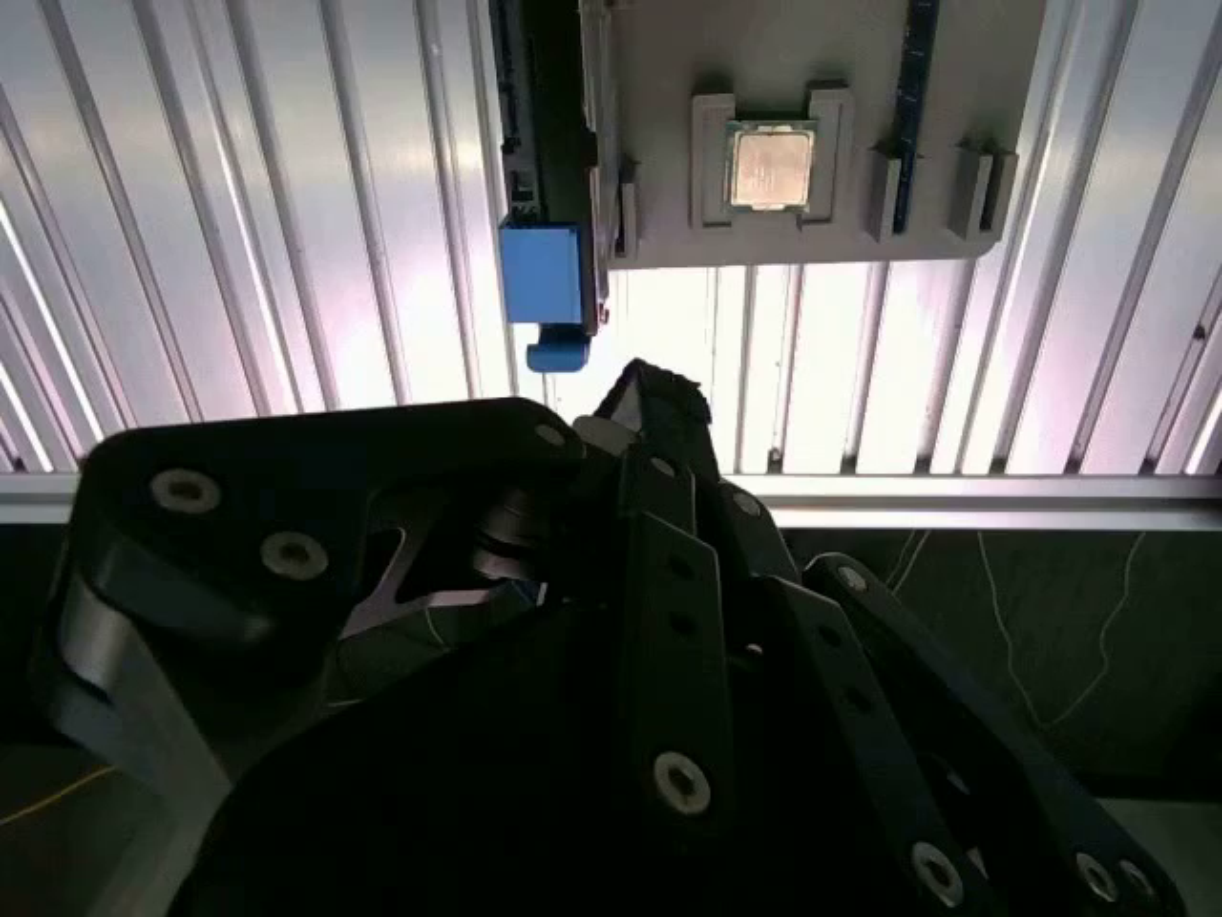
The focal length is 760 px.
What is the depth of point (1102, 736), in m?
1.721
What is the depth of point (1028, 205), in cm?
33.8
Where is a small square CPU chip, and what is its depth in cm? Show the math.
Location: (770, 161)
Endpoints: (771, 121), (771, 211)
Size in the image = 211 - 121 = 90 px
Physical size ≈ 3.6 cm
Distance from the camera = focal length * physical size / size in the image = 760 * 3.6 / 90 = 30.4 cm
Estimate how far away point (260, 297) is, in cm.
38.1
